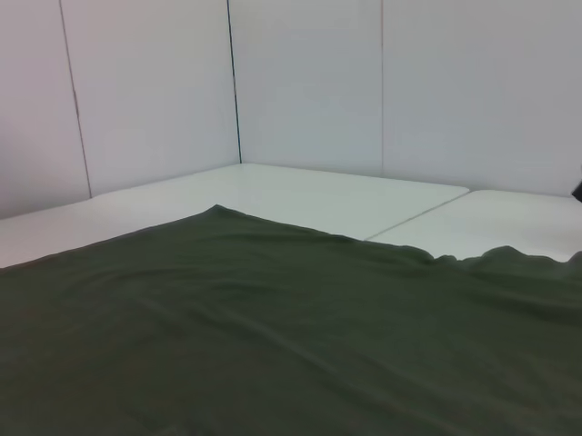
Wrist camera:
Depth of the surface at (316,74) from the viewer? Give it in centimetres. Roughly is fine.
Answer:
112 cm
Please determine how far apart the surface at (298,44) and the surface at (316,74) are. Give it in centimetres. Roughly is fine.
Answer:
7 cm
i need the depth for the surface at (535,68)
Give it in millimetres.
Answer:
864 mm
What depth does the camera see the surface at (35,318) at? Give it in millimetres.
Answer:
536 mm
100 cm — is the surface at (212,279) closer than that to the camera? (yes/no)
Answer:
yes
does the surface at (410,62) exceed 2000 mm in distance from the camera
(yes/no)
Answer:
no
